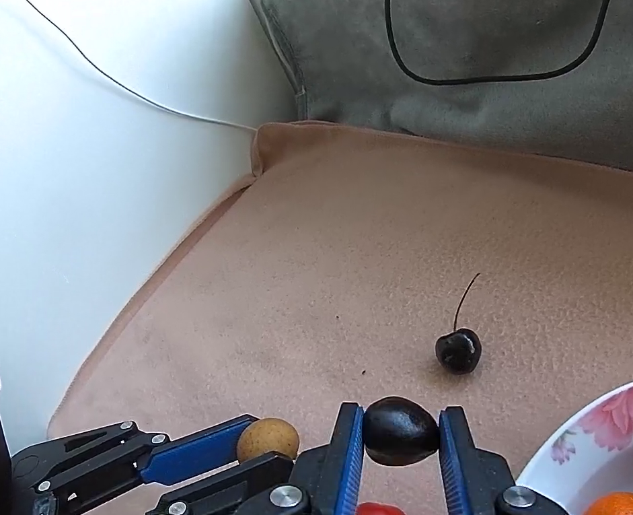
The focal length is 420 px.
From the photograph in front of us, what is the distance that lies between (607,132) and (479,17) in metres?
0.117

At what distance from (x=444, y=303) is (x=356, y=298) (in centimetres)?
6.3

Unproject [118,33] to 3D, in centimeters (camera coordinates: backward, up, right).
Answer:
(-32.6, 21.7, -19.9)

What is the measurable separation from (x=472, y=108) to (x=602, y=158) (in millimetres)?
110

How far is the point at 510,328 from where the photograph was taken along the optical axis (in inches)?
8.51

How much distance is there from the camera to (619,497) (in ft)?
0.351

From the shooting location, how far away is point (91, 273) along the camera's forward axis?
0.378m

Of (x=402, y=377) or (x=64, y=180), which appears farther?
(x=64, y=180)

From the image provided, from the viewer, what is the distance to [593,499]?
0.125 metres

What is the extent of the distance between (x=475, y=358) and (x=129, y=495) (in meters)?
0.261

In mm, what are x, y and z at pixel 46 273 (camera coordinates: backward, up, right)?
(-343, -5, -266)

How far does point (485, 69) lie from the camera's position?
26.7cm

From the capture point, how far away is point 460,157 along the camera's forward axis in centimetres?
33.6

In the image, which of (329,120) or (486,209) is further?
(329,120)

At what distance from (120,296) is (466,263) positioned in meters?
0.342

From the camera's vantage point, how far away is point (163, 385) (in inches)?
12.27

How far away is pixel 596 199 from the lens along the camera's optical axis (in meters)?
0.242

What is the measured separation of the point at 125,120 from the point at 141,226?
0.109 m

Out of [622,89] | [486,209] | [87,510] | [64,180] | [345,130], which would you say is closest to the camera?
[87,510]

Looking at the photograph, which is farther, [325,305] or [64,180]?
[64,180]

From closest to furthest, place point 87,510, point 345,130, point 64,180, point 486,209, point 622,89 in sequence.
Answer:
point 87,510, point 622,89, point 486,209, point 64,180, point 345,130

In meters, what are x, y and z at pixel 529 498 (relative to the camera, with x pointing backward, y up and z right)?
(-0.065, -0.048, 0.041)

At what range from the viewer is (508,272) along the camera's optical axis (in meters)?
0.242
